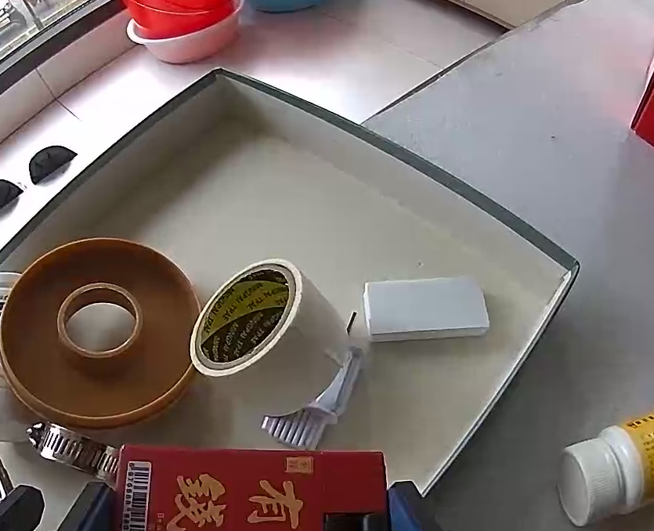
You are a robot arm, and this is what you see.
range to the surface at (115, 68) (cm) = 125.1
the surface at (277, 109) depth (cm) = 24.1
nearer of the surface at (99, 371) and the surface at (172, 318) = surface at (99, 371)
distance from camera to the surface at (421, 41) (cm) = 120.1
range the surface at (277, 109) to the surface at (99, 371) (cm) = 15.6
